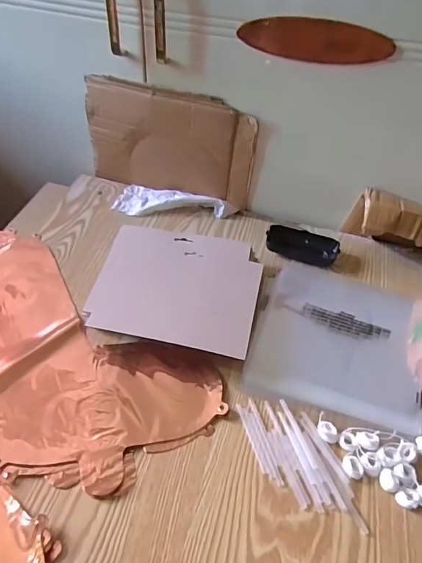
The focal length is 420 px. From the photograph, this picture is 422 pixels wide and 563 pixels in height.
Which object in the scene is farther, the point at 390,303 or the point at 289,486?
the point at 390,303

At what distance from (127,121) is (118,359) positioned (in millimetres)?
401

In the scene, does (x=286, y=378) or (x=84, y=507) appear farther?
(x=286, y=378)

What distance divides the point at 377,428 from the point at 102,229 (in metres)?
0.493

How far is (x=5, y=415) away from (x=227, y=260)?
1.088 feet

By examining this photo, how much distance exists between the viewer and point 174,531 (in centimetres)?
39.4

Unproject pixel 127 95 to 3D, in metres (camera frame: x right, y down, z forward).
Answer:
(-0.129, -0.288, 0.660)

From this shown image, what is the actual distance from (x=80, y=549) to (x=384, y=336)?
16.53 inches

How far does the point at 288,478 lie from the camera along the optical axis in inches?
16.96

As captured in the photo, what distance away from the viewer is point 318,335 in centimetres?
55.6

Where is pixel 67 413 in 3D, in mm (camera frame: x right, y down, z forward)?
(-156, 144, 462)

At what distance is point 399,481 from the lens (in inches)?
16.82

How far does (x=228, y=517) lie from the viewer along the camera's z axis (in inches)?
15.94

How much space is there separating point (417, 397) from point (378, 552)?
17.9 centimetres

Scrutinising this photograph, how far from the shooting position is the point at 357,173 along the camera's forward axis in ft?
2.362

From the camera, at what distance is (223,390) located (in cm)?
49.3

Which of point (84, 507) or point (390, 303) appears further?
point (390, 303)

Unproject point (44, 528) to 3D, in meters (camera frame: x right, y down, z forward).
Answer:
(-0.151, 0.223, 0.383)

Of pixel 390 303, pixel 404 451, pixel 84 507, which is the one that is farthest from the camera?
pixel 390 303

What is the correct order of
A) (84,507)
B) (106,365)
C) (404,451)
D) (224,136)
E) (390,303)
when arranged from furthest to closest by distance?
(224,136) → (390,303) → (106,365) → (404,451) → (84,507)

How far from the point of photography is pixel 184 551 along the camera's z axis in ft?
1.256

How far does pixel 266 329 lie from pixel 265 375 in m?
0.067

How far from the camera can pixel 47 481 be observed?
418mm
